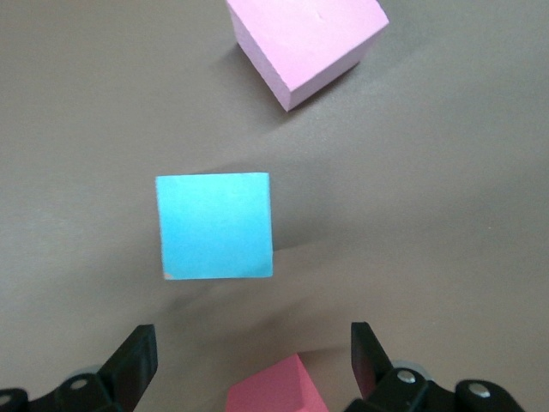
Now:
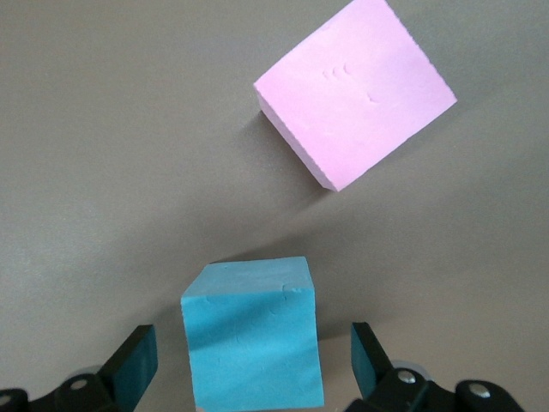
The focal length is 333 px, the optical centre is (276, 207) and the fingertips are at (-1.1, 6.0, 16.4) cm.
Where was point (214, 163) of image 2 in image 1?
[193, 87]
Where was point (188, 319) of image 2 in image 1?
[161, 195]
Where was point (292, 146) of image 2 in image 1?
[257, 67]
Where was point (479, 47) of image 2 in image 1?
out of view
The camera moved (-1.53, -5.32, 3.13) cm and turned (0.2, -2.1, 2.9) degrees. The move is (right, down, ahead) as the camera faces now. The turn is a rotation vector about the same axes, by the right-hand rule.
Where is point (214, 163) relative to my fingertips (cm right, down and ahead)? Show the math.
In image 1: (193, 87)
Lens distortion: small
Corrected for the turn = (193, 87) rotated by (-0.2, 2.1, -2.9) degrees = (200, 93)
Parallax in y = 93 - 163 = -70 px
Pixels from centre = 93 - 207 = -114 px
Depth = (focal length * move down - pixels from centre * move ahead) / parallax = (333 * (-5.32) - (-114) * 3.13) / (-70) = (-1771.56 - (-356.82)) / (-70) = -1414.74 / (-70) = 20.2 cm
Right of the camera = (x - centre x) * depth / focal length = (214 - 276) * 20.2 / 333 = -3.8 cm
Down from the camera = (y - centre y) * depth / focal length = (163 - 207) * 20.2 / 333 = -2.7 cm
From the fingertips = (right, down, depth) - fingertips = (-3.8, -2.7, 20.2) - (-1.1, 6.0, 16.4) = (-2.7, -8.7, 3.8) cm
Between the fingers? no
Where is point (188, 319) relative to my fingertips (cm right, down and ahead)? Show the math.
In image 1: (161, 195)
Lens distortion: small
Corrected for the turn = (161, 195) rotated by (-0.2, 2.1, -2.9) degrees = (174, 202)
Parallax in y = 202 - 319 = -117 px
Pixels from centre = 202 - 207 = -5 px
Depth = (focal length * move down - pixels from centre * move ahead) / parallax = (333 * (-5.32) - (-5) * 3.13) / (-117) = (-1771.56 - (-15.65)) / (-117) = -1755.91 / (-117) = 15.0 cm
Right of the camera = (x - centre x) * depth / focal length = (188 - 276) * 15.0 / 333 = -4.0 cm
Down from the camera = (y - centre y) * depth / focal length = (319 - 207) * 15.0 / 333 = 5.0 cm
From the fingertips = (right, down, depth) - fingertips = (-4.0, 5.0, 15.0) - (-1.1, 6.0, 16.4) = (-2.9, -1.0, -1.4) cm
Between the fingers? maybe
